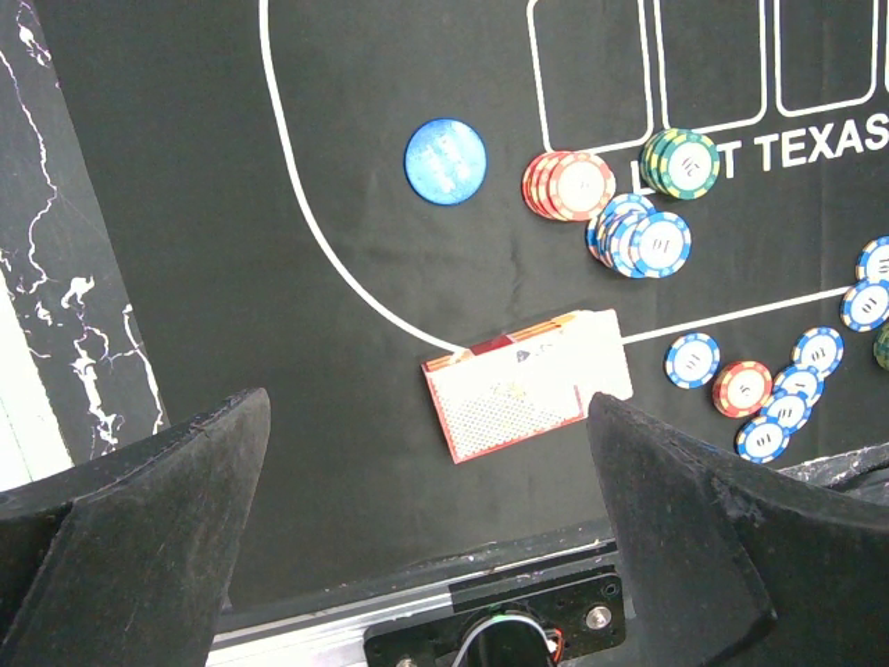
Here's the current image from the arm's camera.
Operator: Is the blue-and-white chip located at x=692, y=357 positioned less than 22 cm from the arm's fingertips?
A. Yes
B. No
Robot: B
